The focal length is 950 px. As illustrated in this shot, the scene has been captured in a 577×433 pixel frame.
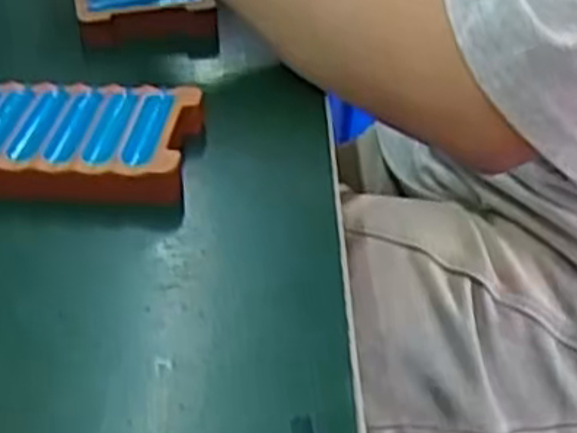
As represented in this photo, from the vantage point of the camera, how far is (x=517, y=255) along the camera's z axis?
0.566m

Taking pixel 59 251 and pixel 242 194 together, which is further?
pixel 242 194

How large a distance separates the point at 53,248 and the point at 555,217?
1.053 feet

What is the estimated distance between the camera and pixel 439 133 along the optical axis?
0.427 m

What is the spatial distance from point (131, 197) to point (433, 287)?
0.231 meters

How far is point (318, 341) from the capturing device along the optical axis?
31.0cm

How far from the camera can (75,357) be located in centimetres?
29.9

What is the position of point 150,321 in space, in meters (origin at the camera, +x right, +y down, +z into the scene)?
(-0.046, 0.035, 0.316)

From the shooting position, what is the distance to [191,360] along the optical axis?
30.0 centimetres

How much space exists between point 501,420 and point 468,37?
24.6 centimetres

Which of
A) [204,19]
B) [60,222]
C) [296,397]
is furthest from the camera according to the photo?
[204,19]

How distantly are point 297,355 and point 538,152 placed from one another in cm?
17.4

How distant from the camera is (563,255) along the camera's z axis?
1.839 feet

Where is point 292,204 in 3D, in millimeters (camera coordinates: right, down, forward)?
(1, -5, 401)

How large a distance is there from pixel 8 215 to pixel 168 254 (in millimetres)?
76

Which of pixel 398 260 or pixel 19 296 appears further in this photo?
pixel 398 260

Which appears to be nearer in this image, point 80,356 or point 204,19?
point 80,356

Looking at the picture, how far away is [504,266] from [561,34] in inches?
8.23

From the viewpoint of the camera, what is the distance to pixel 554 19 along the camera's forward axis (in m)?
0.381

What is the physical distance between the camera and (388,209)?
1.934 feet

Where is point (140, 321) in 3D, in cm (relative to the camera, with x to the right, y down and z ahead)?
(-5.0, 3.5, 31.6)

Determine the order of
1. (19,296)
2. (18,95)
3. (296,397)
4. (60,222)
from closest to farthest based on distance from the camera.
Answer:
1. (296,397)
2. (19,296)
3. (60,222)
4. (18,95)

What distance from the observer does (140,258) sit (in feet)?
1.140
